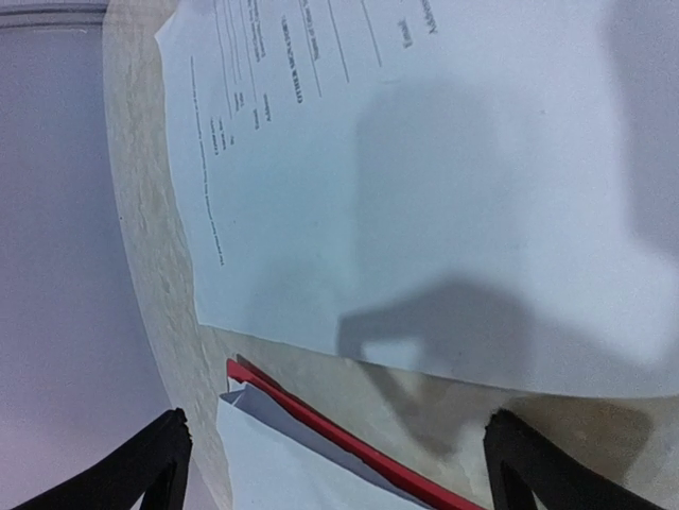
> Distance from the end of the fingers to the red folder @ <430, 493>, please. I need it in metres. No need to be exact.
0.06m
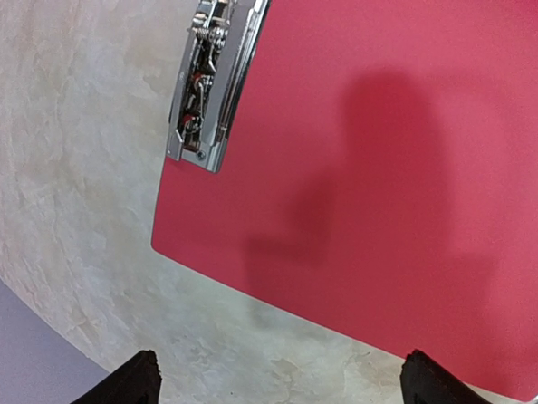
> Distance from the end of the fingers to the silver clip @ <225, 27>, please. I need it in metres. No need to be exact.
0.14m
